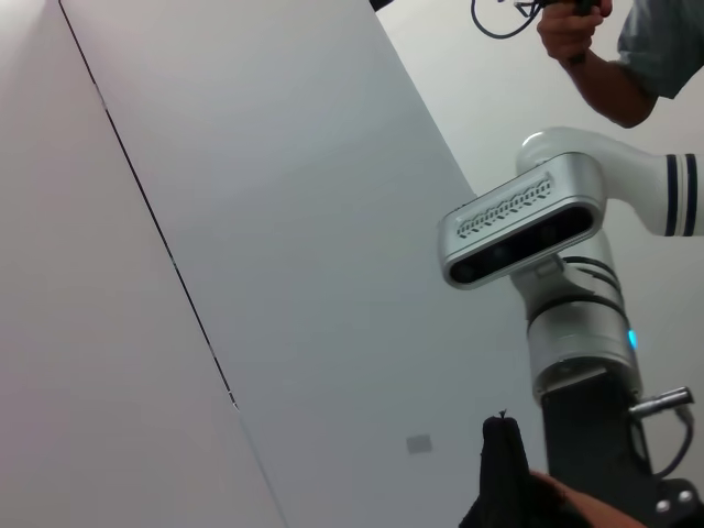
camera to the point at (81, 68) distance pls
105.9 centimeters
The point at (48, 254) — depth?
79.8 centimeters
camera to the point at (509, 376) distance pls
84.8 centimeters
